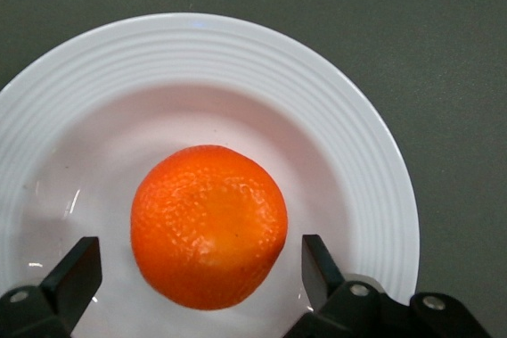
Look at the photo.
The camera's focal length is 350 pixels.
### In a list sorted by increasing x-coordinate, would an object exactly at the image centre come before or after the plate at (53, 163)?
After

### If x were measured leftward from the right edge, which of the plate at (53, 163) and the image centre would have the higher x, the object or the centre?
The object

